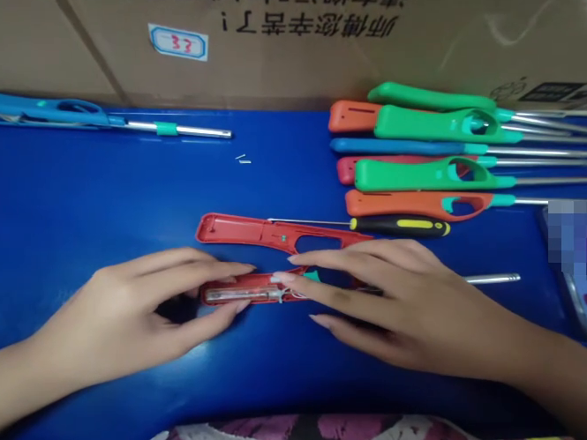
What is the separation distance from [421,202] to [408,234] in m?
0.045

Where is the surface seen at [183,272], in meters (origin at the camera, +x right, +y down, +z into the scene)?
(-0.066, 0.042, 0.161)

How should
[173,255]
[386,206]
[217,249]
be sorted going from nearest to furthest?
[173,255] < [217,249] < [386,206]

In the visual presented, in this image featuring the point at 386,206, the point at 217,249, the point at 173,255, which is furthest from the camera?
the point at 386,206

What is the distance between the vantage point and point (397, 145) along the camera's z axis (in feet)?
0.959

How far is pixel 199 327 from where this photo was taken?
0.560ft

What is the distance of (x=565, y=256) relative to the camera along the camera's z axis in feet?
0.973

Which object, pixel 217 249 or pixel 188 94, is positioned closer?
pixel 217 249

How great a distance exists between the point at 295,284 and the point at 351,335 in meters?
0.059

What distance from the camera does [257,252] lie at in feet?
0.794

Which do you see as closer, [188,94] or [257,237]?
[257,237]

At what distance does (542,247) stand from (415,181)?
156 millimetres

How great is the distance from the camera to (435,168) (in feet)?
0.890

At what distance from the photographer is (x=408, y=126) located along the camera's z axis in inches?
11.39

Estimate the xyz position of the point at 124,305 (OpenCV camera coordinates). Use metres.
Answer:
(-0.090, 0.060, 0.138)

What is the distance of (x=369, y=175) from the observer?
25.8 cm

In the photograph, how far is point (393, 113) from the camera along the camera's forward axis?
0.283m

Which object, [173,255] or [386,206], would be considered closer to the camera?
[173,255]

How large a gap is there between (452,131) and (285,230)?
0.207 metres

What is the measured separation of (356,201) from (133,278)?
0.645ft

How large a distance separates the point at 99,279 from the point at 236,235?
0.382ft

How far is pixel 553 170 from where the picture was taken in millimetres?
324

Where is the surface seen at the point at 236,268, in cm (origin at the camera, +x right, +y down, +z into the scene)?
(-4.1, 4.6, 19.4)
